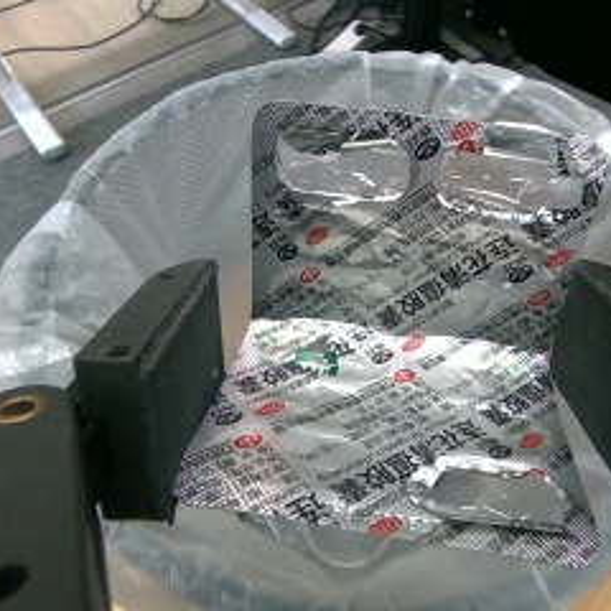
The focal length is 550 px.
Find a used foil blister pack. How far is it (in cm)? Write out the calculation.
Position in the image: (383, 431)
Opposite edges: (383, 536), (450, 122)
Apparent span = sqrt((450 - 383)^2 + (536 - 122)^2) = 419 px
Real span: about 7.9 cm
Distance from the camera = focal length * real span / apparent span = 550 * 7.9 / 419 = 10.4 cm
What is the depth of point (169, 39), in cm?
171.2
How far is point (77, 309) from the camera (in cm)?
19.0
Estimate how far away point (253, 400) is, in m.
0.105
